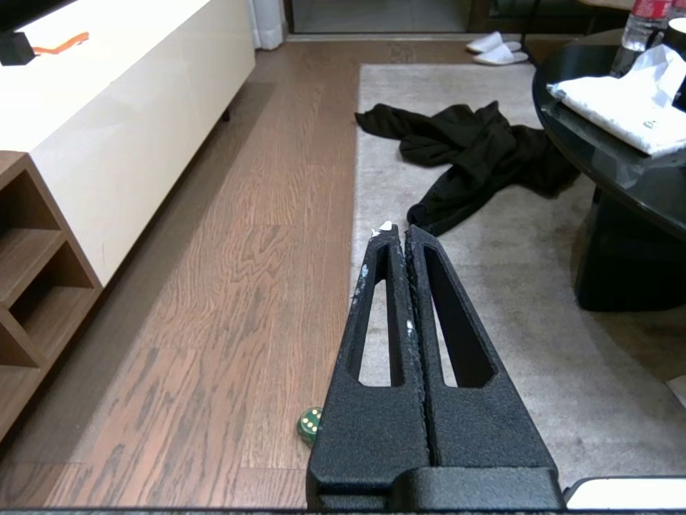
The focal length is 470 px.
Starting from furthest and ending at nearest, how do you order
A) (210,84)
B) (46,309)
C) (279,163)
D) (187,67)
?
(279,163) > (210,84) > (187,67) > (46,309)

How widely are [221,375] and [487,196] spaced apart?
0.805m

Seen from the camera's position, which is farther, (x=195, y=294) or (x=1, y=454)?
(x=195, y=294)

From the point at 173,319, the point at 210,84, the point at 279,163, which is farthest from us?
the point at 279,163

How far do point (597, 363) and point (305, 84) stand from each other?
1537 mm

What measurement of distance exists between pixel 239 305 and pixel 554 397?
648 millimetres

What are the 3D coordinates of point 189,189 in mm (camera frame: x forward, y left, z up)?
(1355, 438, 193)

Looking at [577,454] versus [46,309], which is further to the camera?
[46,309]

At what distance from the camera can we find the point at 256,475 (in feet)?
2.428

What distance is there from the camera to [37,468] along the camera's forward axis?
2.504ft

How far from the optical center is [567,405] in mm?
791

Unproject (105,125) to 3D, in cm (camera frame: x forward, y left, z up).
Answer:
(86.4, 43.1, 24.0)

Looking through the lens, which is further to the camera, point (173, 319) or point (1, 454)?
point (173, 319)

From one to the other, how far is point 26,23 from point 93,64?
16.15 inches

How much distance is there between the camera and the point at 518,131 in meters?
1.415

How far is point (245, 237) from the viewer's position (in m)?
1.183

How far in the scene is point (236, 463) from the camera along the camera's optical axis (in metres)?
0.758

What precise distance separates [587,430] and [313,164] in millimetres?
1017

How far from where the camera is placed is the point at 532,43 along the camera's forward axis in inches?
84.59

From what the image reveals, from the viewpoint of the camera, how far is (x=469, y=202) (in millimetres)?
1203

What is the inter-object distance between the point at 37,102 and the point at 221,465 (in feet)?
2.196

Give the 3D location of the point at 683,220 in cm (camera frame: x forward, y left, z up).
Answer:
(50.2, -38.1, 4.1)

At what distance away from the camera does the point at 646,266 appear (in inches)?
32.75
